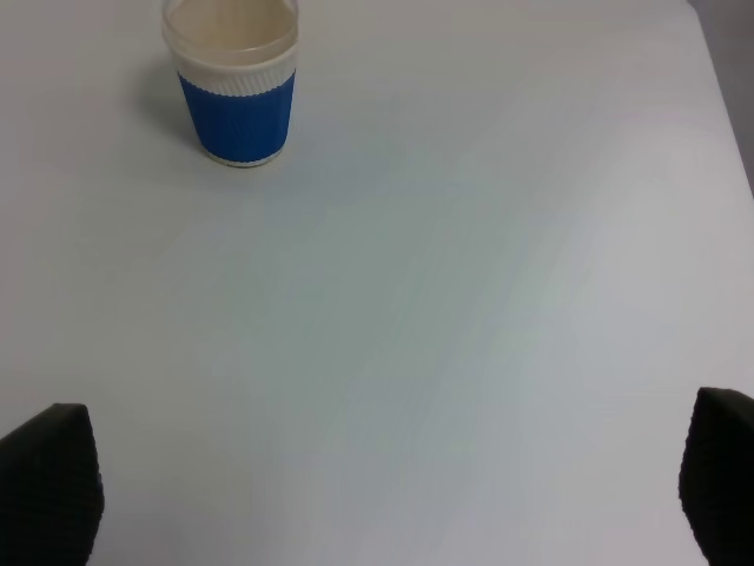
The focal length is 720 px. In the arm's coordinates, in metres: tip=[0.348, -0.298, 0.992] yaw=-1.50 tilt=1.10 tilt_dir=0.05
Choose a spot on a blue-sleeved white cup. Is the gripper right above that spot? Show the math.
Blue-sleeved white cup: pixel (232, 81)
Spot straight below the gripper: below the image
Offset right in the image: about -0.058 m
Offset up in the image: about 0.222 m
Image right, in the arm's axes = (cos(yaw), sin(yaw)) = (cos(-1.50), sin(-1.50)) = (0.071, -0.997)
Image up, in the arm's axes = (-sin(yaw), cos(yaw)) = (0.997, 0.071)
Move = offset right * image right + offset up * image up = -0.058 * (0.071, -0.997) + 0.222 * (0.997, 0.071) = (0.217, 0.074) m
Target = tip + move = (0.348, -0.298) + (0.217, 0.074) = (0.565, -0.224) m
Distance to move = sqrt(0.217^2 + 0.074^2) = 0.229 m
Lined up (within 0.02 m)? 0.229 >= 0.02, so no
